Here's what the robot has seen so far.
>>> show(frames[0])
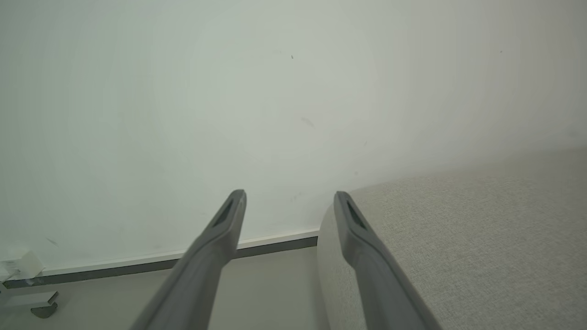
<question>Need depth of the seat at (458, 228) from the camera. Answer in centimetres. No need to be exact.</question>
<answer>27 centimetres</answer>
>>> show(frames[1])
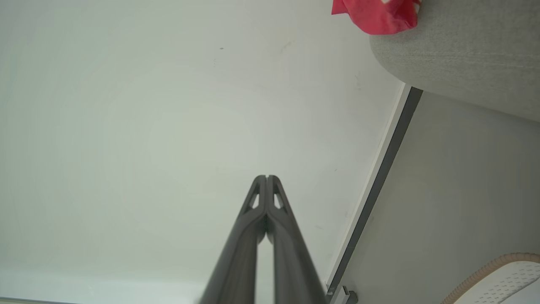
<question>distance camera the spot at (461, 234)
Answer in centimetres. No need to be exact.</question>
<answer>46 centimetres</answer>
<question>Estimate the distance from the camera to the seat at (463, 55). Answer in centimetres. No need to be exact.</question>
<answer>17 centimetres</answer>
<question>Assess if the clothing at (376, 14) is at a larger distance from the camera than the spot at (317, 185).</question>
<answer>no</answer>
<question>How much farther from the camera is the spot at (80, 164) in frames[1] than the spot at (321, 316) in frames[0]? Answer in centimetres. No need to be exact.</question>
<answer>9 centimetres</answer>
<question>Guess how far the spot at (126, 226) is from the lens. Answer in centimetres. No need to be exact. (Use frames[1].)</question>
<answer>79 centimetres</answer>
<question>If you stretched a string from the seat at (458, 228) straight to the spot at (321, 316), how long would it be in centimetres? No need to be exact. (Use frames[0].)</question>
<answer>43 centimetres</answer>
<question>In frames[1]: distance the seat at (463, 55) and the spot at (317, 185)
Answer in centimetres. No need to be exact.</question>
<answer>59 centimetres</answer>
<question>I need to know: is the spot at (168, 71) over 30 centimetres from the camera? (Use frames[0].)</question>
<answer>yes</answer>
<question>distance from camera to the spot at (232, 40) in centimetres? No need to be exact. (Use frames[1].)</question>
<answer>51 centimetres</answer>
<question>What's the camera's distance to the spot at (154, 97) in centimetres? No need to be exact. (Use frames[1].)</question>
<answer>57 centimetres</answer>
